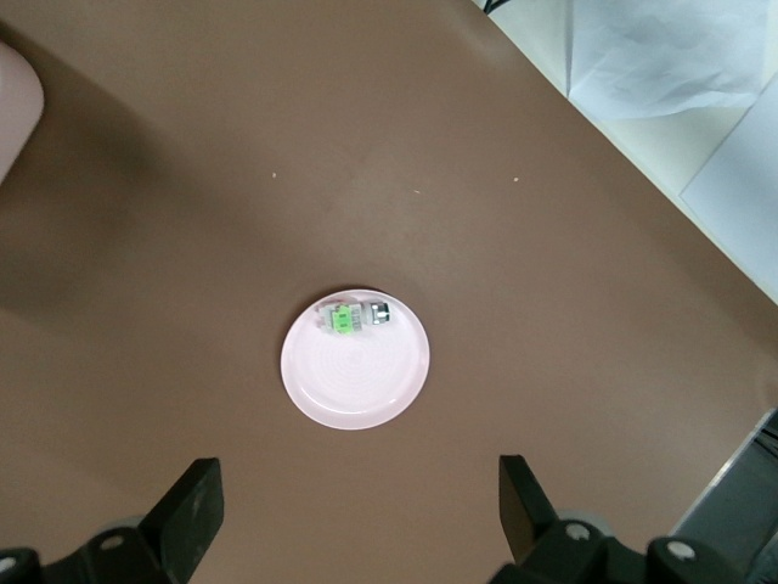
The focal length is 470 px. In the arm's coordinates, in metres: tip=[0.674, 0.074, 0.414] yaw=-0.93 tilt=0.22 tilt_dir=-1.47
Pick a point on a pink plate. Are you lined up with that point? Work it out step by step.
Pink plate: at (349, 382)
Where the gripper would land: (314, 267)
Offset right in the image ≈ 0.037 m
Offset up in the image ≈ -0.151 m
Image right, in the arm's axes = (cos(yaw), sin(yaw)) = (cos(-0.93), sin(-0.93)) = (0.598, -0.802)
Image up, in the arm's axes = (-sin(yaw), cos(yaw)) = (0.802, 0.598)
Move = offset right × image right + offset up × image up = 0.037 × (0.598, -0.802) + (-0.151) × (0.802, 0.598) = (-0.099, -0.120) m
New position = tip + move = (0.674, 0.074) + (-0.099, -0.120) = (0.575, -0.046) m
Distance to move = √((-0.099)² + (-0.120)²) = 0.156 m
Lined up (within 0.02 m)? 0.156 ≥ 0.02, so no
